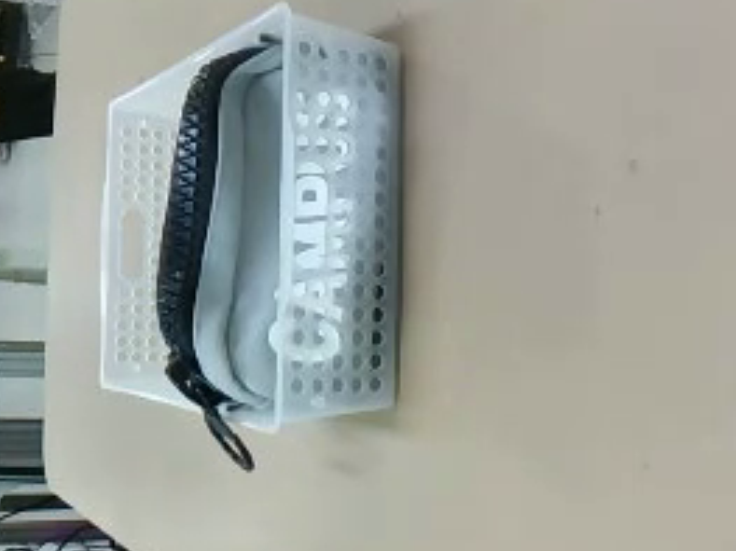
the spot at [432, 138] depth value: 0.548 m
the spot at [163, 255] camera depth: 0.528 m
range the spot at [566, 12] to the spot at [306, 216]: 0.160 m
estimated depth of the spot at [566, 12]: 0.436 m
